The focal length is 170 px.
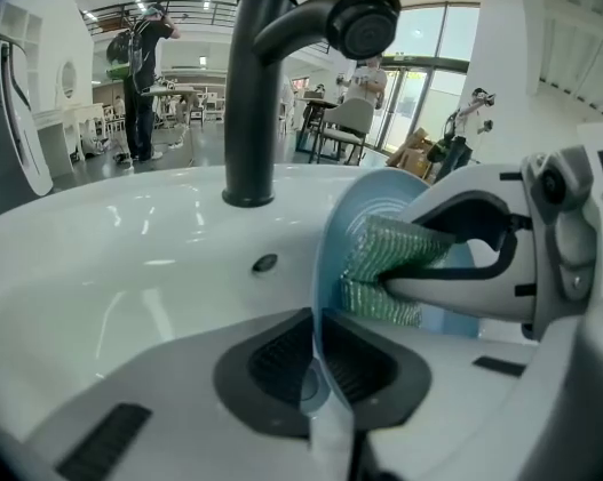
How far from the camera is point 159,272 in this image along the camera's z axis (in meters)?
0.090

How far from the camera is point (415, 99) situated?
2.639 metres

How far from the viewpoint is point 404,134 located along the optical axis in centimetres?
320.4

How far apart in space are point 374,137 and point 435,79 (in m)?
2.090

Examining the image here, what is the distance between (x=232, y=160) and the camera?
0.397 ft

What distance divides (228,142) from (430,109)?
14.992 ft

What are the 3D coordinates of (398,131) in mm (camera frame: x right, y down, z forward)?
(2336, -2624, 3303)

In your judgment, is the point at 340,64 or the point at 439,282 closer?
the point at 439,282

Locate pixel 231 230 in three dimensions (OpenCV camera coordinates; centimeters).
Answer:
(-5.0, -0.7, 11.9)

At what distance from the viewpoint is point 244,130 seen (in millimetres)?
106

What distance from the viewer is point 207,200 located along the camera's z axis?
5.33 inches

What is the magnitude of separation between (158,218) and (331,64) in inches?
262.87

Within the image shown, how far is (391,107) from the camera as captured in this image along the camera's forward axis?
3177 millimetres

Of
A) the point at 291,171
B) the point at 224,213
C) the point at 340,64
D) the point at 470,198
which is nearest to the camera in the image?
the point at 470,198

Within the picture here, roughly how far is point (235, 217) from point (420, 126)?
4.554m

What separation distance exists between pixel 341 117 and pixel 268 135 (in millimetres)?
1464

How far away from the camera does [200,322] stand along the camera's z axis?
0.286 feet

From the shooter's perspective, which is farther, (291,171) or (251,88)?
(291,171)

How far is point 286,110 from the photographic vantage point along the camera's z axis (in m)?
2.952

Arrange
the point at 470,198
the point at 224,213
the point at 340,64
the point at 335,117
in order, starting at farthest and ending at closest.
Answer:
the point at 340,64
the point at 335,117
the point at 224,213
the point at 470,198

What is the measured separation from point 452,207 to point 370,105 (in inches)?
60.98

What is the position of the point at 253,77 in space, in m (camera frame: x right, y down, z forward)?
(-0.034, -0.105, 0.083)

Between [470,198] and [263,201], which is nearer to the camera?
[470,198]
